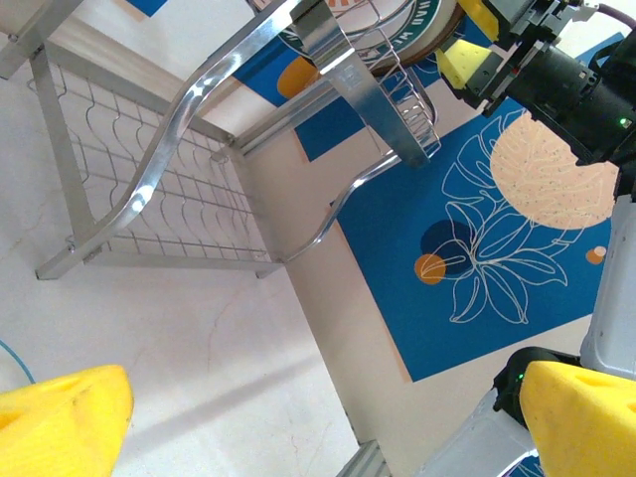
Now determine: point x=188, y=88 or point x=462, y=163, which is farther from the camera?
A) point x=462, y=163
B) point x=188, y=88
A
Now determine: point x=462, y=82 or point x=511, y=334, which is farther from the camera?
A) point x=511, y=334
B) point x=462, y=82
A
Now determine: point x=373, y=21 or point x=472, y=223, which is farther from the camera?
A) point x=472, y=223
B) point x=373, y=21
A
